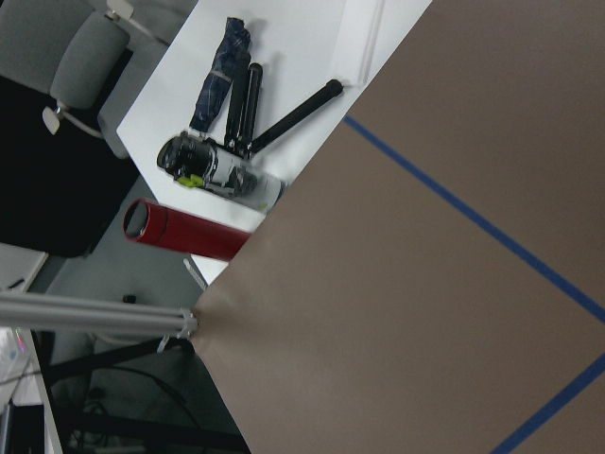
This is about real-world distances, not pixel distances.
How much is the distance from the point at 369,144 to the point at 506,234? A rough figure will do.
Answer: 8 inches
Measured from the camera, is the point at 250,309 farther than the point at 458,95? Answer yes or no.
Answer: Yes
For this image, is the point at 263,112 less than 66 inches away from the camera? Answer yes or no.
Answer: Yes
